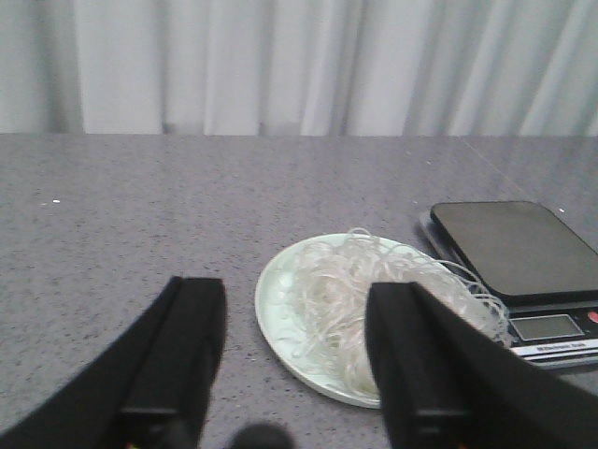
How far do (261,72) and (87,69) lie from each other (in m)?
0.23

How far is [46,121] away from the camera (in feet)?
2.12

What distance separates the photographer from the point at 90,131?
0.65 meters

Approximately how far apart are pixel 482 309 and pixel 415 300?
26.3cm

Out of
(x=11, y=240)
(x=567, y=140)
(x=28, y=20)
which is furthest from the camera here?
(x=567, y=140)

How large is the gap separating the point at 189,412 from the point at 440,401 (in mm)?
42

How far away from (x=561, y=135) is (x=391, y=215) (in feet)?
1.58

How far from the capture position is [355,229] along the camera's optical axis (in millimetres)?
491

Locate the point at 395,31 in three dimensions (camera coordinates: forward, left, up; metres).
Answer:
(0.663, -0.138, 0.248)

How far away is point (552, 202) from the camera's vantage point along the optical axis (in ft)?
1.95

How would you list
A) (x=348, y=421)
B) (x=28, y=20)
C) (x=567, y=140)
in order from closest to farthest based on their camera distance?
(x=348, y=421) → (x=28, y=20) → (x=567, y=140)

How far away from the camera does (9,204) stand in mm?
484

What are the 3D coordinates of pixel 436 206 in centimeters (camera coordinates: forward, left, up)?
(48.3, -14.4, -0.3)

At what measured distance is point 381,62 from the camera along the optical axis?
0.69 metres

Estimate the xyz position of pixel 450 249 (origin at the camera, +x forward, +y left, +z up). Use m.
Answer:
(0.438, -0.144, -0.043)

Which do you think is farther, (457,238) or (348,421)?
(457,238)

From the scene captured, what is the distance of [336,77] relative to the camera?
683 millimetres

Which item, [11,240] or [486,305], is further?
[11,240]

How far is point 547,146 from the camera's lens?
29.98 inches

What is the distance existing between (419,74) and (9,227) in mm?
576

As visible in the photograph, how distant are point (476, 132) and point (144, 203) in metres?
0.57

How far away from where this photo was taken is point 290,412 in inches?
12.19

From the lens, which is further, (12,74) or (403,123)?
(403,123)
